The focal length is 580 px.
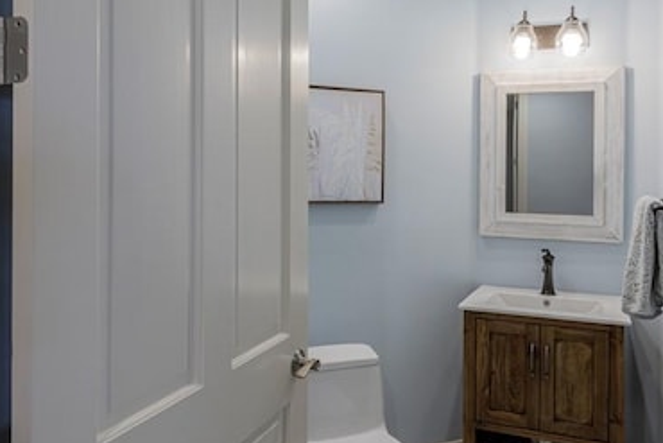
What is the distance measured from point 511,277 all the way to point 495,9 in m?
1.28

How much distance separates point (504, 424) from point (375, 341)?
67 centimetres

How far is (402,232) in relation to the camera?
2690 mm

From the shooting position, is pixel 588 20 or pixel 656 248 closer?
pixel 656 248

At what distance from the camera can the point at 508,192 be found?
2727 mm

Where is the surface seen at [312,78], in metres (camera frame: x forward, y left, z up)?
(2.55, 0.07, 0.61)

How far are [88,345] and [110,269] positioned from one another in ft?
0.35

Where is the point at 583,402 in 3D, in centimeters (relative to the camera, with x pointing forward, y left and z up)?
(213, -97, -69)

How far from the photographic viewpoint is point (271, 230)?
4.34 feet

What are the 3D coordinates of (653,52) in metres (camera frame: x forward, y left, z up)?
(2.36, -1.36, 0.71)

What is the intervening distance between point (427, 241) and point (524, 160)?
599 mm

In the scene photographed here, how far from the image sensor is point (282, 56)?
1382 mm

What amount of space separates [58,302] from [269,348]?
60cm

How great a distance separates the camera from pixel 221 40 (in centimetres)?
111

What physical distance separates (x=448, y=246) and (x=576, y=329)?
784mm

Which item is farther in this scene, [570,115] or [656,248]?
[570,115]

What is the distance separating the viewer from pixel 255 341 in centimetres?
125

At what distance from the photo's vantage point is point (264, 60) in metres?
1.29

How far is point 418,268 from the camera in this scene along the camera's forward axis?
107 inches

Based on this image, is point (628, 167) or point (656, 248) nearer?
point (656, 248)

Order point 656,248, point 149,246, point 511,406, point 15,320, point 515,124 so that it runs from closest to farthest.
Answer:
point 15,320, point 149,246, point 656,248, point 511,406, point 515,124

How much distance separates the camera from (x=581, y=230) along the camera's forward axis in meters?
2.56

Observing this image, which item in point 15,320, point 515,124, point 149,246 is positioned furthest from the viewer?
point 515,124
